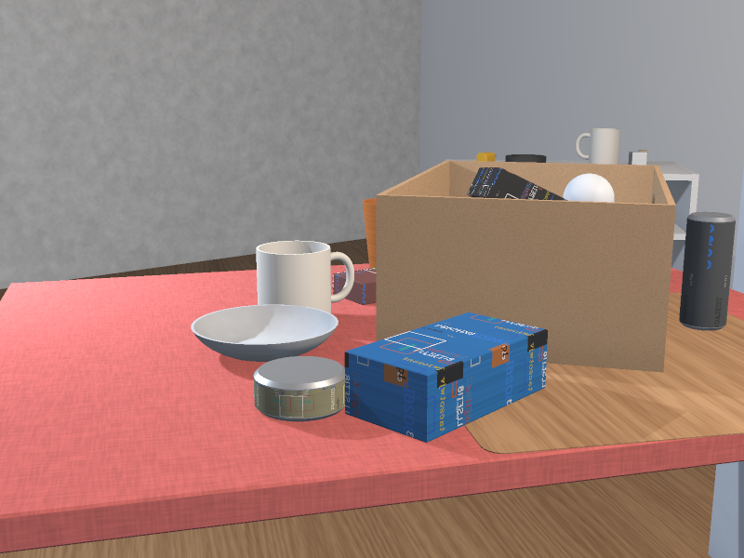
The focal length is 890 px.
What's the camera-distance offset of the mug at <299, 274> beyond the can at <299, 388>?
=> 0.270 meters
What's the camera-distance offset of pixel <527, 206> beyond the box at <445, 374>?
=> 0.167 meters
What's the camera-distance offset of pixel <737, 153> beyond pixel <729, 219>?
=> 2.636 meters
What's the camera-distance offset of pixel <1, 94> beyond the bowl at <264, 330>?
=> 2.749 meters
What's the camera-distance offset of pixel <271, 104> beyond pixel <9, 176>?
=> 0.722 meters
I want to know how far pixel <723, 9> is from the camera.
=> 3.612 meters
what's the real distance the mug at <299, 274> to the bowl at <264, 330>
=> 0.077 meters
